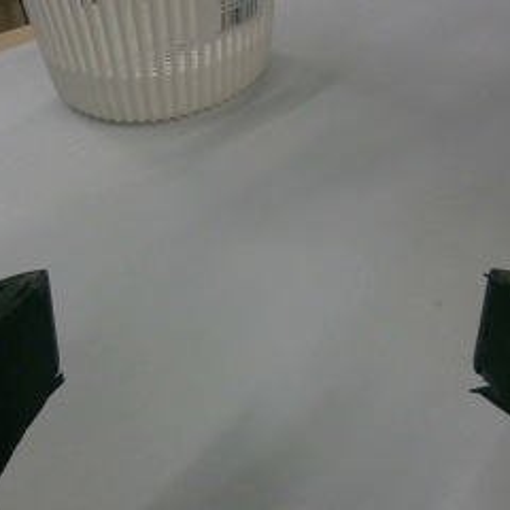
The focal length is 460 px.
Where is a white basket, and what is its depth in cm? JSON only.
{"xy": [149, 58], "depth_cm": 24.9}
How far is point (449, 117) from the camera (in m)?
0.280
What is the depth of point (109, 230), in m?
0.219
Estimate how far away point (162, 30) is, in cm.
24.1
